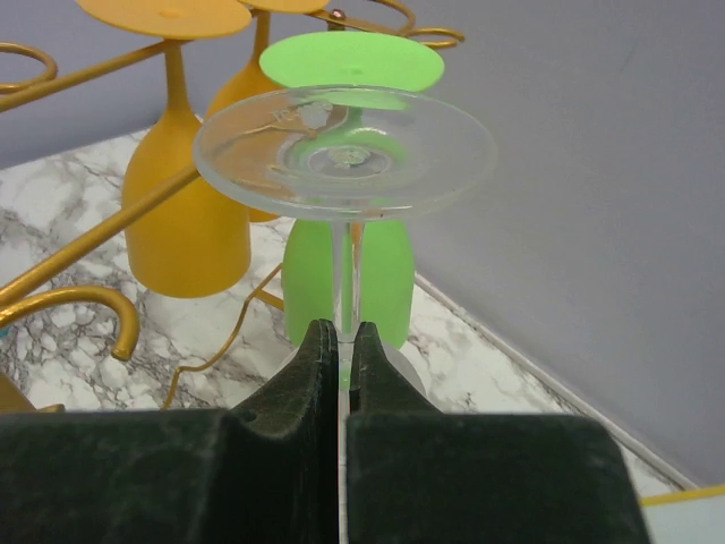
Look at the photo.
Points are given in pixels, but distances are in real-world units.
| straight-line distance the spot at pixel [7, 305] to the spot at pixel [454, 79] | 42.6 cm |
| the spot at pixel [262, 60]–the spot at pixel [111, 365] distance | 37.8 cm |
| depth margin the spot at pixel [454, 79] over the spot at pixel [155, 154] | 18.3 cm |
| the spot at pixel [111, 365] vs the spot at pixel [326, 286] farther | the spot at pixel [111, 365] |
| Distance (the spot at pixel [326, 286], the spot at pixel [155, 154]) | 12.2 cm |
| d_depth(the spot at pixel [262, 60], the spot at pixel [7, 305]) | 8.3 cm |
